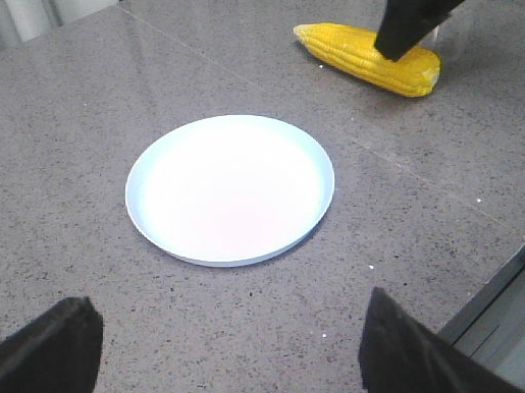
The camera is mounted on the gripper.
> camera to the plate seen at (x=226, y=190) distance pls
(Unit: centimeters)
45.2 centimeters
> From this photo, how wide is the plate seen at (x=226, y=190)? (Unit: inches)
7.1 inches
